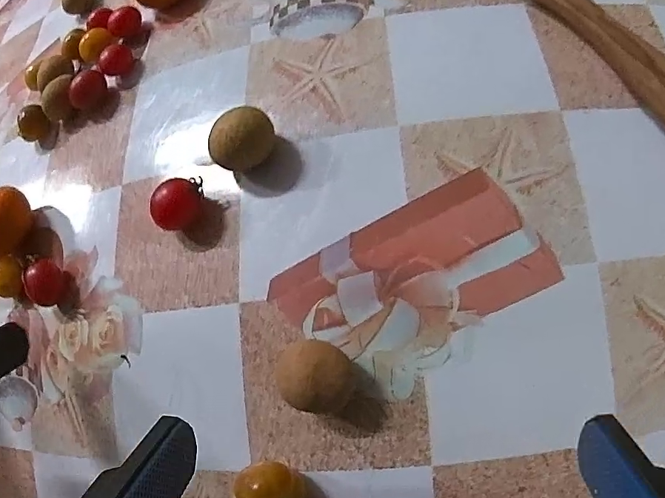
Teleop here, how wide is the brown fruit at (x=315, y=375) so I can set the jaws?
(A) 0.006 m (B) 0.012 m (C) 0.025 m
C
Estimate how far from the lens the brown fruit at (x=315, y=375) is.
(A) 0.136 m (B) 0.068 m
A
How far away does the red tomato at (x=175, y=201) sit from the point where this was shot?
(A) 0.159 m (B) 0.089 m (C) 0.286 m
A
